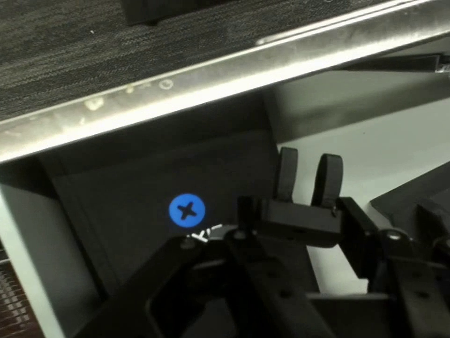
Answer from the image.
What's the minimum gripper opening that fits around the blue disc at (176,211), in centimeters? Return JSON.
=> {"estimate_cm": 2.1}
If I drew a straight line from the blue disc at (176,211) to the flat black case at (138,196), how long would it be, in centimeters? Return JSON.
=> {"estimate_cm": 2.3}
Compute the depth of the flat black case at (138,196) in camera coordinates. Use centimeters. Return JSON.
=> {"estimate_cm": 19.5}
